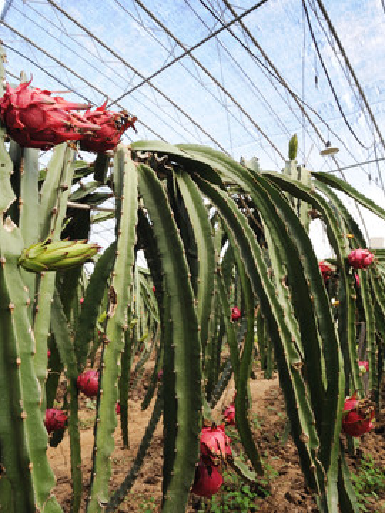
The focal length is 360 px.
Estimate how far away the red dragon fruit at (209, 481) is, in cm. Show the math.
Endpoints: (211, 464), (205, 498)
Real size: about 7.2 cm
Size in the image = sqrt((211 - 205)^2 + (498 - 464)^2) = 35 px
Distance from the camera = focal length * real size / size in the image = 360 * 7.2 / 35 = 74.1 cm
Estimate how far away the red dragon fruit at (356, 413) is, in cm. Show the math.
Endpoints: (356, 393), (355, 437)
Real size: about 13.3 cm
Size in the image = sqrt((356 - 355)^2 + (437 - 393)^2) = 44 px
Distance from the camera = focal length * real size / size in the image = 360 * 13.3 / 44 = 108.8 cm
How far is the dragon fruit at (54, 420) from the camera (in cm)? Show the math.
Endpoints: (51, 407), (51, 433)
Real size: about 6.9 cm
Size in the image = 433 - 407 = 26 px
Distance from the camera = focal length * real size / size in the image = 360 * 6.9 / 26 = 95.5 cm
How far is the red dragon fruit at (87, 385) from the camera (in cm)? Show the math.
Endpoints: (90, 368), (90, 398)
Real size: about 8.5 cm
Size in the image = 398 - 368 = 30 px
Distance from the camera = focal length * real size / size in the image = 360 * 8.5 / 30 = 102.0 cm
